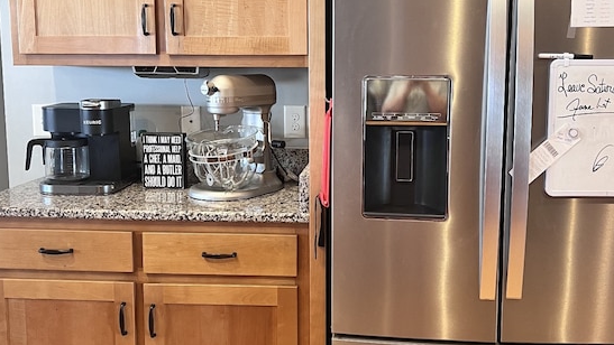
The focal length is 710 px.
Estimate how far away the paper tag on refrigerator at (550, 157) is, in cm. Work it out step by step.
Opposite edges: (528, 175), (578, 130)
Real span ~ 17.6 cm
Span in the image = sqrt((578 - 528)**2 + (175 - 130)**2) = 67 px
Distance = focal length * real span / span in the image = 710 * 17.6 / 67 = 186.5 cm
